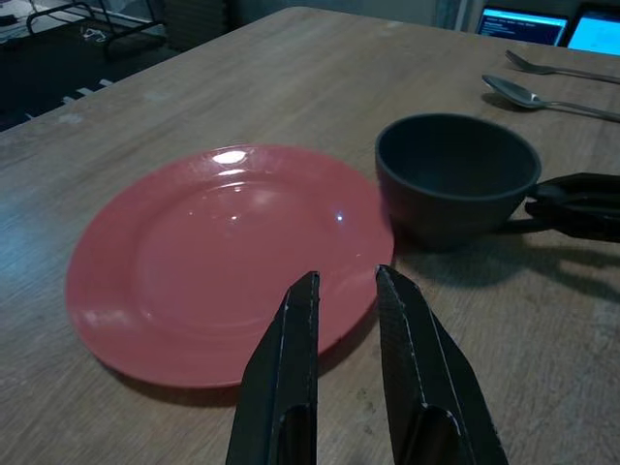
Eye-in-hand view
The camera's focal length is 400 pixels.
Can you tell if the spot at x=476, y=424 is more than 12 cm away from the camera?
No
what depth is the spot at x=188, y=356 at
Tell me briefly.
Its depth is about 21.2 cm.
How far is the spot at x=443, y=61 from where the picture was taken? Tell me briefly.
Close to 52.6 cm.
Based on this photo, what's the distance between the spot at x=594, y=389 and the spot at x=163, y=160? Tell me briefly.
Estimated: 36.2 cm.
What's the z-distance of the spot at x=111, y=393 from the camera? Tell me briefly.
Maybe 20.6 cm.
